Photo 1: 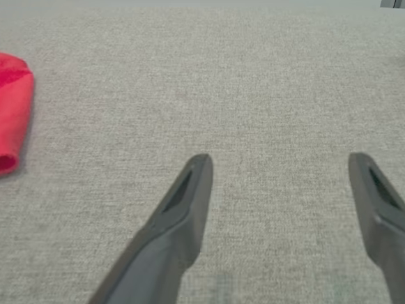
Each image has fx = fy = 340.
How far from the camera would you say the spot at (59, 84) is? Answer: Roughly 25.3 centimeters
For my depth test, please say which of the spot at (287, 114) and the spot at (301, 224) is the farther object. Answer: The spot at (287, 114)
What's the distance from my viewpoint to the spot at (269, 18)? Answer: Roughly 32.3 centimeters
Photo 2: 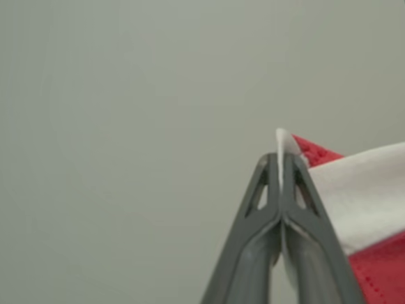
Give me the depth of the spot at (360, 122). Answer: Roughly 38.1 centimeters
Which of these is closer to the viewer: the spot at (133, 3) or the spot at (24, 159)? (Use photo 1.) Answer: The spot at (24, 159)
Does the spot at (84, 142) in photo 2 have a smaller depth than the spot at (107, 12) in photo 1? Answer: Nope
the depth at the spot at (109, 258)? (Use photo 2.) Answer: Roughly 41.4 centimeters
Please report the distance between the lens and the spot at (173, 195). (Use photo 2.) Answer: Roughly 39.9 centimeters
